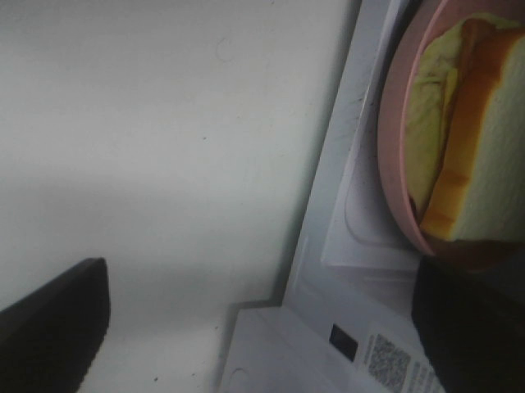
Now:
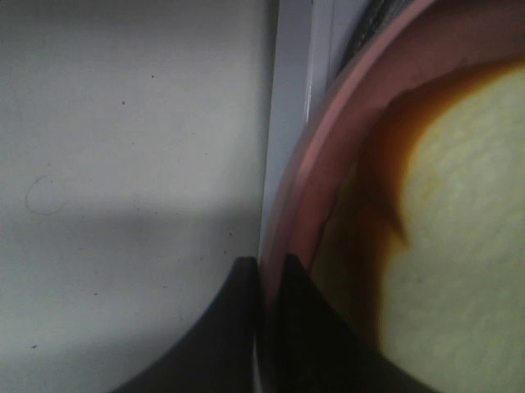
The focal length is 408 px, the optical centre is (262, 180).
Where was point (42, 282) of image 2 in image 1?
[216, 97]
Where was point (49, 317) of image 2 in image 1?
[216, 119]
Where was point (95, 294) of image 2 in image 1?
[240, 114]
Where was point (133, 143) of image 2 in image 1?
[276, 25]
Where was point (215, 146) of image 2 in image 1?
[318, 40]
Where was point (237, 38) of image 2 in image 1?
out of view
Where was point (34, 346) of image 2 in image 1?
[205, 135]
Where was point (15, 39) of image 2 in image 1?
out of view
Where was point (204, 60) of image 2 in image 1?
out of view
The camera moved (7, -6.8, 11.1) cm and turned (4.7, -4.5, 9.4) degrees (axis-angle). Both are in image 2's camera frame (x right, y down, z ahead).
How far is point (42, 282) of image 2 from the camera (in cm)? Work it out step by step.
Same point in image 1: (216, 97)
Lens distortion: small
Corrected for the turn = (216, 97) rotated by (-4.7, 4.5, -9.4) degrees = (239, 137)
Disparity in x = 239 − 42 = 197 px
Pixels from centre = 239 − 262 = -23 px
Depth = (focal length × move right − pixels from centre × move ahead) / disparity = (408 × 7 − (-23) × 11.1) / 197 = (2856 − (-255.3)) / 197 = 3111.3 / 197 = 15.8 cm
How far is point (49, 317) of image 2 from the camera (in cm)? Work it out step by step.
Same point in image 1: (216, 119)
Lens distortion: small
Corrected for the turn = (216, 119) rotated by (-4.7, 4.5, -9.4) degrees = (242, 159)
Disparity in x = 242 − 49 = 193 px
Pixels from centre = 242 − 262 = -20 px
Depth = (focal length × move right − pixels from centre × move ahead) / disparity = (408 × 7 − (-20) × 11.1) / 193 = (2856 − (-222)) / 193 = 3078 / 193 = 15.9 cm
